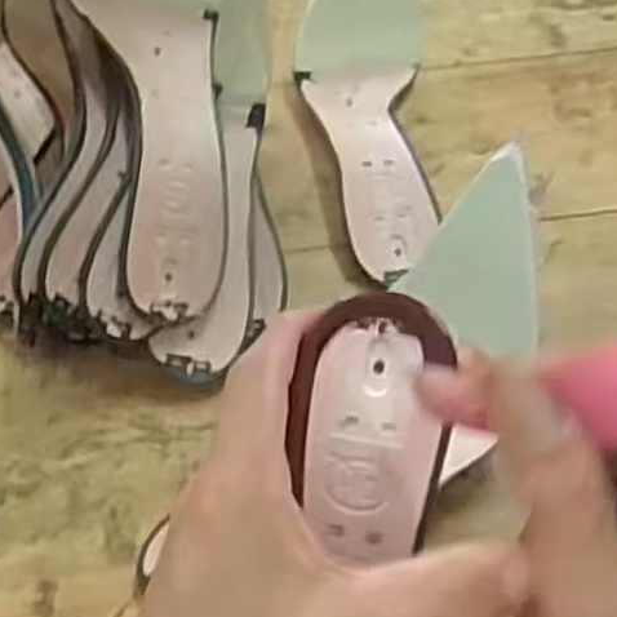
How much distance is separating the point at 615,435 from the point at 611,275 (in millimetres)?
268

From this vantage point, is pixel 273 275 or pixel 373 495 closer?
pixel 373 495

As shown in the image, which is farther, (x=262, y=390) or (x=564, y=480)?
(x=262, y=390)

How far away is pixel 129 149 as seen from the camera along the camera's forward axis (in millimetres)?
436

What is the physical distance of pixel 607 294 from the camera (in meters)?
0.494

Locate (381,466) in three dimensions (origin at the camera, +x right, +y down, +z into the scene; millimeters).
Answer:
(22, 47, 291)

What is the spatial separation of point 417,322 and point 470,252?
122 millimetres

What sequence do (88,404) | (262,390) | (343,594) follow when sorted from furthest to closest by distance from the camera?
(88,404)
(262,390)
(343,594)

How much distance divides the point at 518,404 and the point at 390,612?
0.063 meters

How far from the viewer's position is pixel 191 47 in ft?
1.523

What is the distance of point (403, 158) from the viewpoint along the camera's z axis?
0.518m

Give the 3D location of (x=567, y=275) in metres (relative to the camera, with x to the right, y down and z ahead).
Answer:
(0.132, -0.017, 0.500)

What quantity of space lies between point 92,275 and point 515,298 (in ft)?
0.584

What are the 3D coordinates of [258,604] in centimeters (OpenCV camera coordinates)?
(-1.2, 7.3, 24.4)

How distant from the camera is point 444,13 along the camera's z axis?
1.975 ft

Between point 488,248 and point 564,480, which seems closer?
point 564,480

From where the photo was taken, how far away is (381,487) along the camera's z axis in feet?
0.950

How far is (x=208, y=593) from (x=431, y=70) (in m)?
0.409

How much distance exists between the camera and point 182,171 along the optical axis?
44.1cm

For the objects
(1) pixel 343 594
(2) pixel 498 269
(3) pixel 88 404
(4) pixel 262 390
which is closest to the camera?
(1) pixel 343 594

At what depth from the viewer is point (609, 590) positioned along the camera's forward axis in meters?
0.240

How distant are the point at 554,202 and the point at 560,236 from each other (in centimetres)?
2.5

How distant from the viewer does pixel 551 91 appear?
57.1 centimetres
